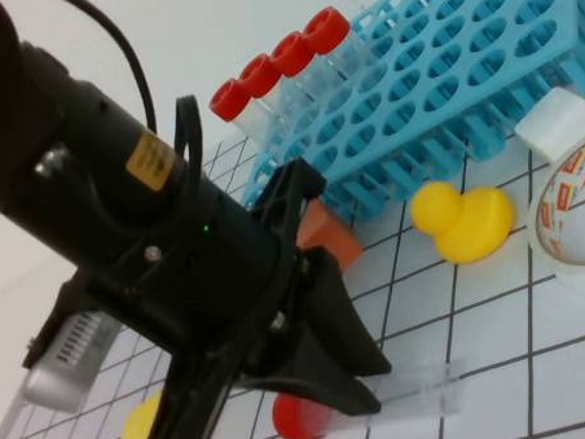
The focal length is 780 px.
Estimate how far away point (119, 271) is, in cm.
29.1
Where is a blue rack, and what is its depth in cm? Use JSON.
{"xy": [474, 39], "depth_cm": 46.5}
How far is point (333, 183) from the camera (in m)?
0.49
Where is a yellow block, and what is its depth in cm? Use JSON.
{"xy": [140, 418], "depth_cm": 47.4}
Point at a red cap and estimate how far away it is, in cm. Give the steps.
Pixel: (328, 30)
Opposite edges: (310, 46), (342, 14)
Apparent size = sqrt((342 - 310)^2 + (46 - 14)^2) = 45 px
Physical size ≈ 3.1 cm
Distance = focal length * physical size / apparent size = 780 * 3.1 / 45 = 53.7 cm
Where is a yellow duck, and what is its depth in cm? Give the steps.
Pixel: (469, 224)
Opposite edges: (412, 219), (510, 228)
Apparent size = sqrt((510 - 412)^2 + (228 - 219)^2) = 98 px
Physical size ≈ 5.2 cm
Distance = focal length * physical size / apparent size = 780 * 5.2 / 98 = 41.4 cm
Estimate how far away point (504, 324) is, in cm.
37.5
